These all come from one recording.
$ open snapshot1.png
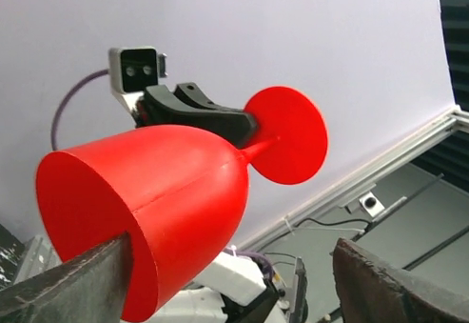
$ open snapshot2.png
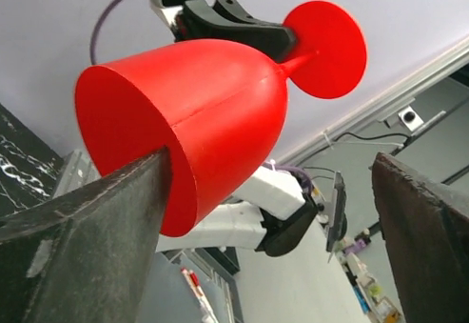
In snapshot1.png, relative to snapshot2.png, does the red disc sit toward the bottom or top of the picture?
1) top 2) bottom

2)

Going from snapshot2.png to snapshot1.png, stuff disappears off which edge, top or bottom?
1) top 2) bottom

2)

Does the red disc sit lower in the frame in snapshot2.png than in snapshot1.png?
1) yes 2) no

2)

